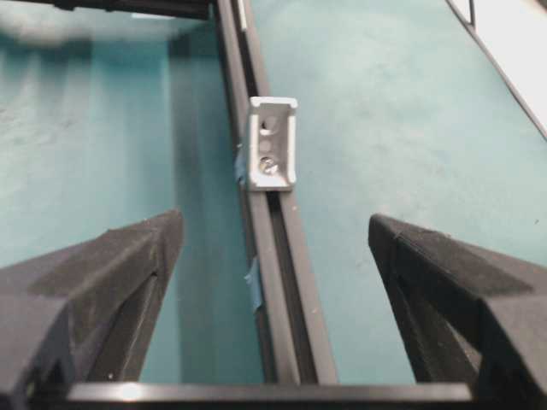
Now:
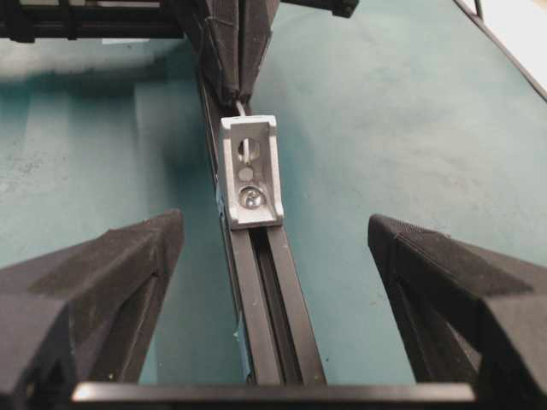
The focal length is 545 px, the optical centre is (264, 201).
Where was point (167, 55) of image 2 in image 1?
[189, 32]
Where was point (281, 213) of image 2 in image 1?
[293, 181]
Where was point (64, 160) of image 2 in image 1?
[99, 120]
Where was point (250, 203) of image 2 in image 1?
[267, 170]
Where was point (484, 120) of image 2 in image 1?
[467, 120]
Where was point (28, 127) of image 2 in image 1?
[66, 88]
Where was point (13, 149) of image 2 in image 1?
[53, 105]
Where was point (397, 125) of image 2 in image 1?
[391, 117]
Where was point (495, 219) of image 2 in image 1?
[467, 206]
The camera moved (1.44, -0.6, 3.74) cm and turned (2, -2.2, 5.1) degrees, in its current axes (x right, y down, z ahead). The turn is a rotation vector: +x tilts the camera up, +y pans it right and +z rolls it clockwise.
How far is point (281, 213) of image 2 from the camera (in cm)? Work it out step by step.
Match in image 1: (293, 181)
Lens distortion: small
Without the rotation = (293, 181) rotated by (-2, 2.2, -5.1) degrees = (313, 197)
Shift in x = 313 - 281 = 32 px
Pixels from centre = 313 - 264 = 49 px
Depth = (focal length · move right - pixels from centre · move ahead) / shift = (545 · 1.44 - 49 · 3.74) / 32 = (784.8 - 183.26) / 32 = 601.54 / 32 = 18.8 cm
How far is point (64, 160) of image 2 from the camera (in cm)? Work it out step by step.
Match in image 1: (99, 120)
Lens distortion: small
Without the rotation = (99, 120) rotated by (-2, 2.2, -5.1) degrees = (117, 154)
Shift in x = 117 - 64 = 53 px
Pixels from centre = 117 - 264 = -147 px
Depth = (focal length · move right - pixels from centre · move ahead) / shift = (545 · 1.44 - (-147) · 3.74) / 53 = (784.8 - (-549.78)) / 53 = 1334.58 / 53 = 25.2 cm
